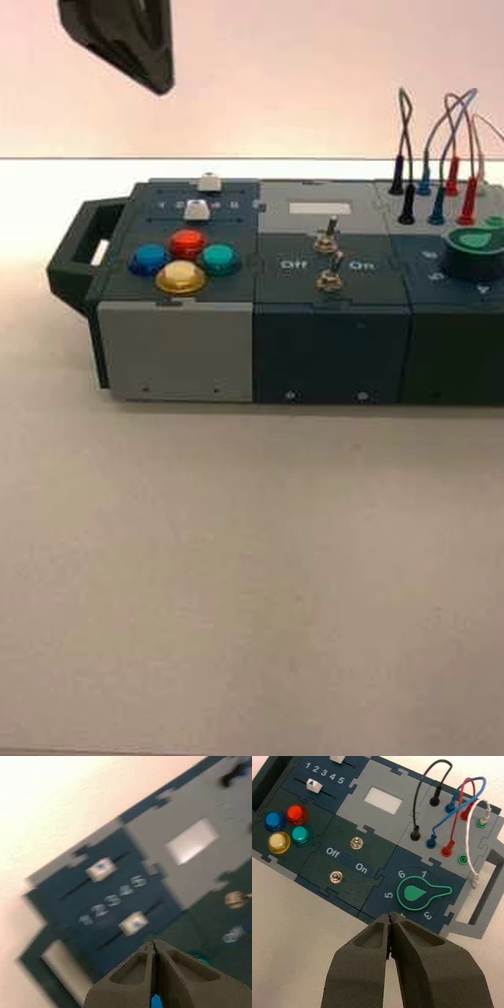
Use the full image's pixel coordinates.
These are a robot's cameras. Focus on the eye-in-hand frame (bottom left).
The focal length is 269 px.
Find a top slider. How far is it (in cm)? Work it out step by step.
Location: (100, 868)
Edge pixels: (90, 877), (112, 861)
Apparent size = sqrt((112 - 90)**2 + (877 - 861)**2) = 27 px
Actual size ~ 2.5 cm
Depth = focal length * actual size / apparent size = 269 * 2.5 / 27 = 24.9 cm
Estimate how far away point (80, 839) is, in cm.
32.4
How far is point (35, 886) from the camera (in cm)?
23.1
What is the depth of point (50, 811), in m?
0.319
